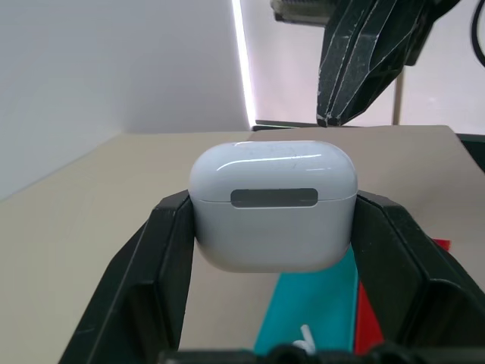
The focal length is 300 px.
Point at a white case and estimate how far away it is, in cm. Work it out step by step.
Location: (273, 202)
Opposite edges: (194, 206), (353, 206)
Size in pixels = 353 - 194 = 159 px
Physical size ≈ 4.5 cm
Distance from the camera = focal length * physical size / size in pixels = 300 * 4.5 / 159 = 8.5 cm
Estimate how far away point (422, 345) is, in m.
0.064
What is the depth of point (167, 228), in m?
0.074
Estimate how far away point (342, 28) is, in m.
0.095
